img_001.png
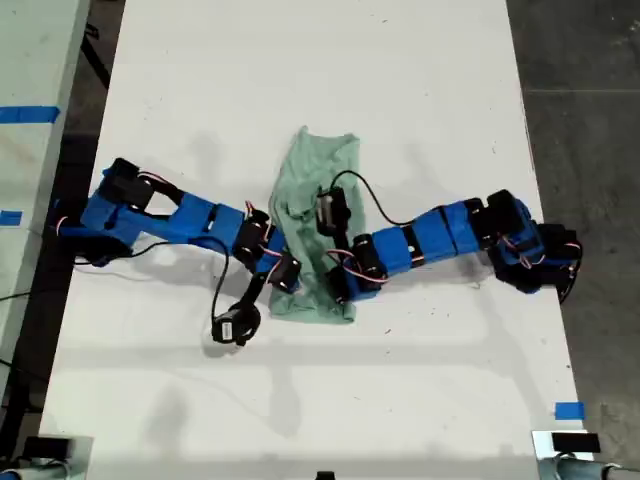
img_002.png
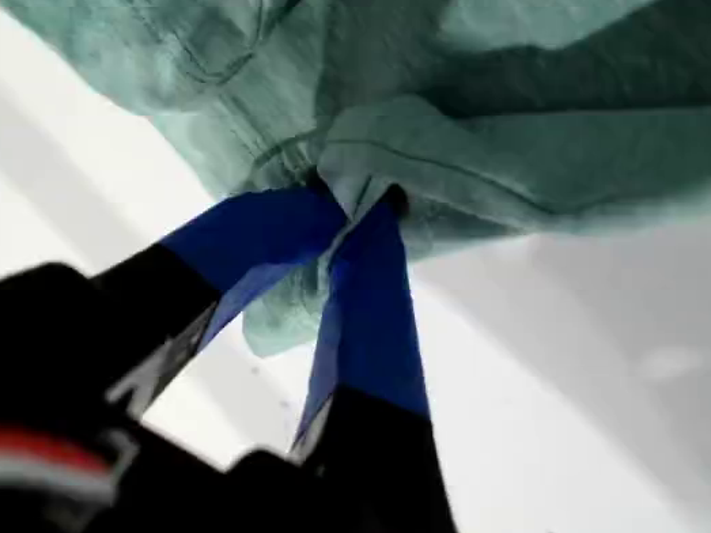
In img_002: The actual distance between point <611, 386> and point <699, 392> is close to 18 millimeters.
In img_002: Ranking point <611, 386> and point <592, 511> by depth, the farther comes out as point <592, 511>.
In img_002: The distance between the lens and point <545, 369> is 158 millimeters.
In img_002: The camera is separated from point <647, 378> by 144 millimeters.
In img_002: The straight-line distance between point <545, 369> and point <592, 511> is 51 millimeters.
